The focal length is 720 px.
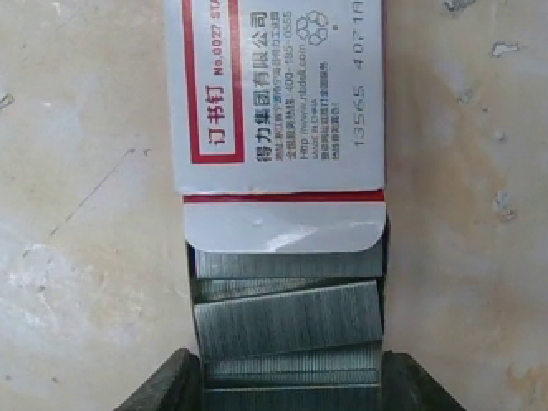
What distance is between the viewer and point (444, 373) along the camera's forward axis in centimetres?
14.9

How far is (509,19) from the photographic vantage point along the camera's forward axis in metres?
0.139

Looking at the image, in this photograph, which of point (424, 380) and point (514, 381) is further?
point (514, 381)

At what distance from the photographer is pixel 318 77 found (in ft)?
0.427

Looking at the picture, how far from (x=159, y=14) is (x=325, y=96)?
0.037m

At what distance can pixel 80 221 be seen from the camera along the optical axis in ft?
0.483

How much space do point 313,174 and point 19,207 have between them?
0.198 feet

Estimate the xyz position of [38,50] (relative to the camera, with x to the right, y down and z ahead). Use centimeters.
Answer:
(-4.5, -2.9, 14.3)

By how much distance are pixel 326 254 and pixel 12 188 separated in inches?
2.53

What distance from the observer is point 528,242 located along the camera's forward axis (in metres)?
0.145

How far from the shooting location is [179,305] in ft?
0.488

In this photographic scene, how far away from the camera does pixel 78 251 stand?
0.485 feet

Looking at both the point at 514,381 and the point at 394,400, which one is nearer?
the point at 394,400

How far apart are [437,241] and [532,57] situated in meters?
0.040

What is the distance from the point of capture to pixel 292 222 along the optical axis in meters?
0.134

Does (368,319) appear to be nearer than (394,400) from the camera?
No

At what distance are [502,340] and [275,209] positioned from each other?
5.7 centimetres

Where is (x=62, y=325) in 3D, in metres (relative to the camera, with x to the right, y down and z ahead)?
(-0.044, 0.025, 0.150)

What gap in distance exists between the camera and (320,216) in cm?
13.3

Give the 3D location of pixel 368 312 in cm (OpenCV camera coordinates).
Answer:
(1.9, 2.1, 13.8)

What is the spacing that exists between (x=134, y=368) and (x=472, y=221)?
77 millimetres
